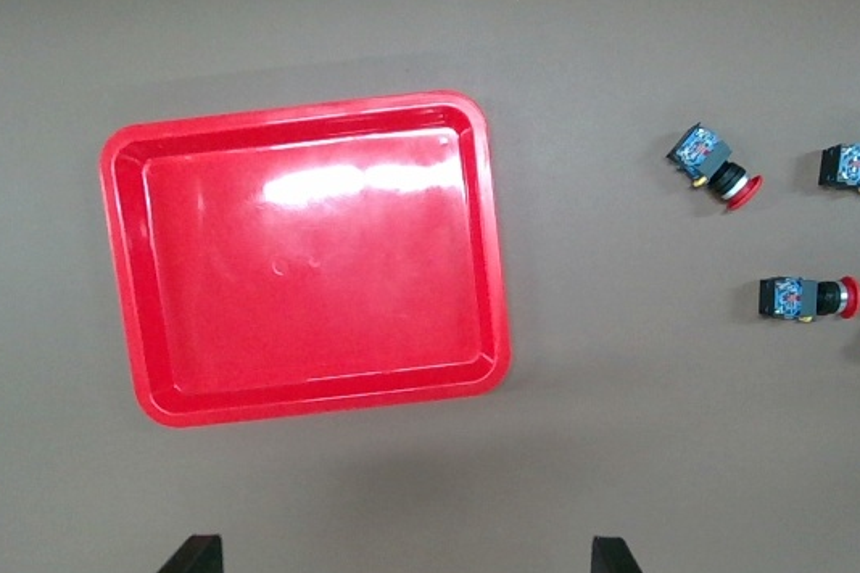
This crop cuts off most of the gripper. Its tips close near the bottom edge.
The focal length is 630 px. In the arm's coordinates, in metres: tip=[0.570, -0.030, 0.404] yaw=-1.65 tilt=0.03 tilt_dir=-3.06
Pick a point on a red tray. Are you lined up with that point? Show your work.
Red tray: at (308, 116)
Where the gripper would land: (434, 328)
Offset right in the picture ≈ -0.102 m
Offset up in the picture ≈ 0.187 m
Picture right, in the arm's axes = (cos(yaw), sin(yaw)) = (cos(-1.65), sin(-1.65)) = (-0.079, -0.997)
Picture up, in the arm's axes = (-sin(yaw), cos(yaw)) = (0.997, -0.079)
Move = offset right * picture right + offset up * picture up = -0.102 * (-0.079, -0.997) + 0.187 * (0.997, -0.079) = (0.194, 0.087) m
New position = tip + move = (0.570, -0.030) + (0.194, 0.087) = (0.764, 0.057) m
Distance to move = sqrt(0.194^2 + 0.087^2) = 0.213 m
Lined up (within 0.02 m)? 0.213 >= 0.02, so no
